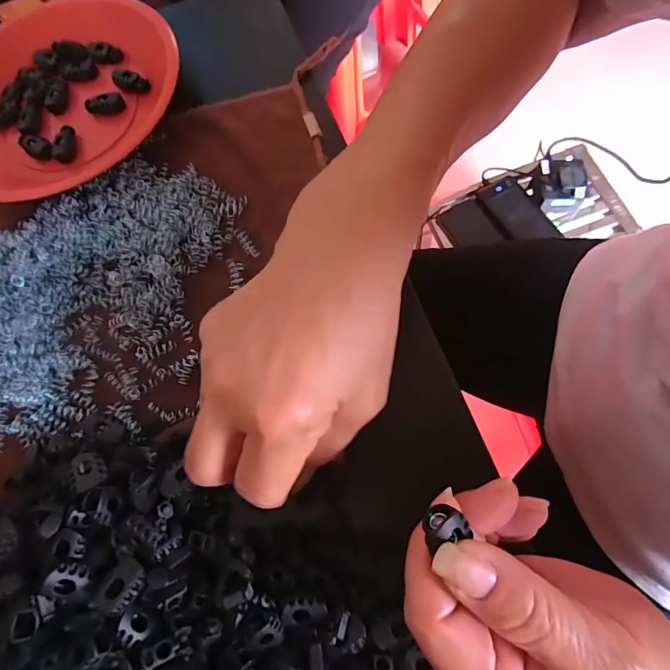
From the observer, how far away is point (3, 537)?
0.653 ft

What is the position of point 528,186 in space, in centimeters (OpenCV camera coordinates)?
(34.0, -26.1, 74.7)

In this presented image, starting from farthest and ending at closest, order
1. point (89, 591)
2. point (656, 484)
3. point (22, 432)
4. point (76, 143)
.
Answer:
point (76, 143)
point (656, 484)
point (22, 432)
point (89, 591)

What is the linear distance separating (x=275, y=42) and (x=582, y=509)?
19.20 inches

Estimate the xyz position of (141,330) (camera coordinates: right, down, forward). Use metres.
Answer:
(-0.120, -0.003, 0.265)

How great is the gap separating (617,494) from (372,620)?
215mm

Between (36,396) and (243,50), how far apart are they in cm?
33.7

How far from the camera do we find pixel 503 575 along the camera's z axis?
139 millimetres

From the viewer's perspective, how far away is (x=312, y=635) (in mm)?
198

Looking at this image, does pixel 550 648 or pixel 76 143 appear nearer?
pixel 550 648

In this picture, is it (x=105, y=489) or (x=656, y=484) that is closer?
(x=105, y=489)

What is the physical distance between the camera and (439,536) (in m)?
0.14

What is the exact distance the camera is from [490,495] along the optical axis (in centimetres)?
17.0

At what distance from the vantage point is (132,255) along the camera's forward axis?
10.71 inches

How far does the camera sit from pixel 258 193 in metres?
0.29

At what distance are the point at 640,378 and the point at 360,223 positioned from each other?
23.4 centimetres

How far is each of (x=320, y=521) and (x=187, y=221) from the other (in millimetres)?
201

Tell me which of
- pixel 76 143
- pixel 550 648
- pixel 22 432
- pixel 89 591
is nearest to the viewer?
pixel 550 648

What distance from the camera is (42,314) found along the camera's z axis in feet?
0.88

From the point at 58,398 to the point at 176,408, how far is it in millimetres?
76

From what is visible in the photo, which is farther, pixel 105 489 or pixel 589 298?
pixel 589 298

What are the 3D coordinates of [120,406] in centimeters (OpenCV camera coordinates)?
(-12.6, 4.2, 25.0)

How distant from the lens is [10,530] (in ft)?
0.66
